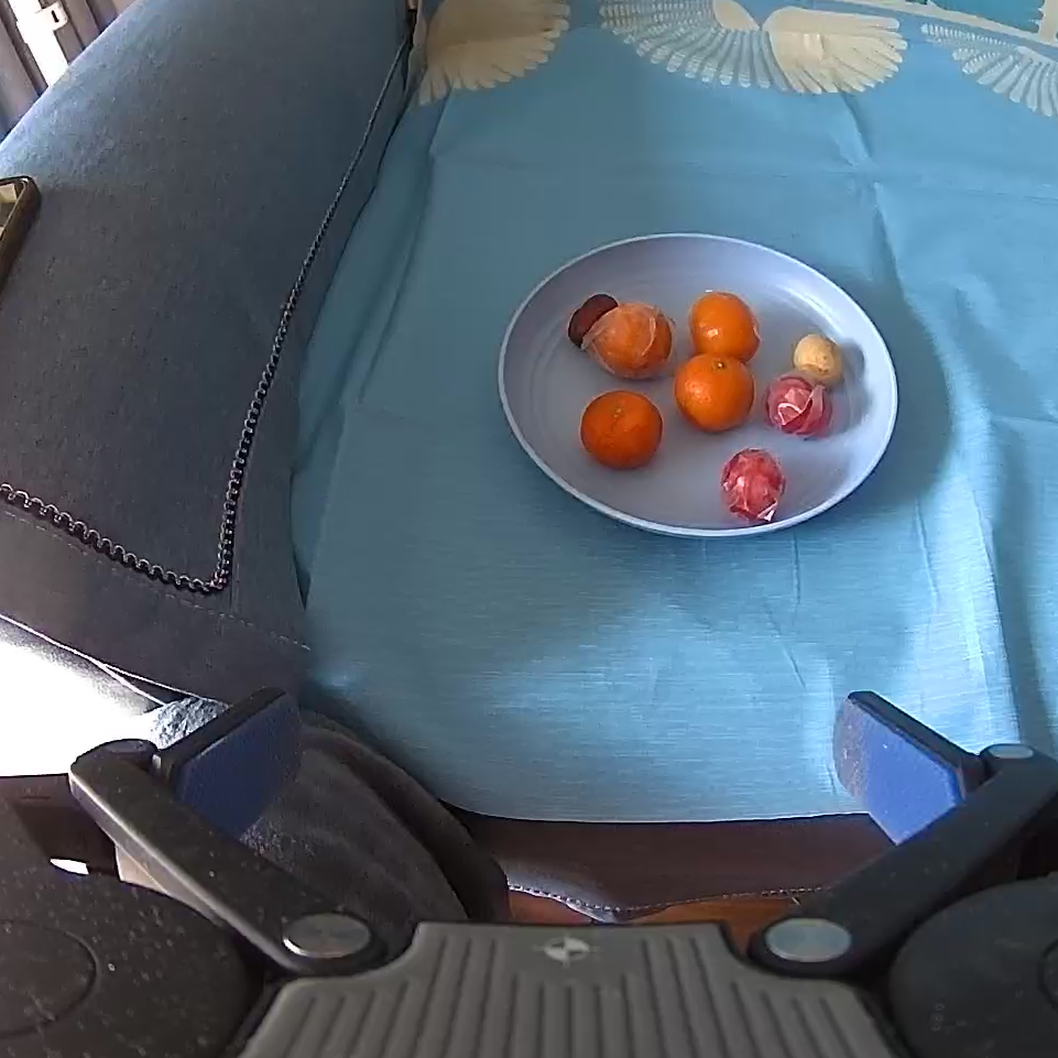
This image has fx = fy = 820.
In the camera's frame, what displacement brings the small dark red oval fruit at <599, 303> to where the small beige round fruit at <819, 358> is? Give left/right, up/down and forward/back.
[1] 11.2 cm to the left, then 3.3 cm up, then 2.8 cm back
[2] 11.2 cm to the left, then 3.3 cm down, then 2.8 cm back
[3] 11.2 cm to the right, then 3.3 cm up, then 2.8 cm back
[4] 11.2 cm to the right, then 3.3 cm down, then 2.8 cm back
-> [4] 11.2 cm to the right, then 3.3 cm down, then 2.8 cm back
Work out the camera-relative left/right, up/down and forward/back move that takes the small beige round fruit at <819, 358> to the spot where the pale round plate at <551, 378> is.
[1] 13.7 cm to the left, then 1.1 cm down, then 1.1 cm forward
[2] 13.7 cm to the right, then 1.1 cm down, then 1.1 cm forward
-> [1] 13.7 cm to the left, then 1.1 cm down, then 1.1 cm forward
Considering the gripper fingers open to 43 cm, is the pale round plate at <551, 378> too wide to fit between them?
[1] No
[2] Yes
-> [1] No
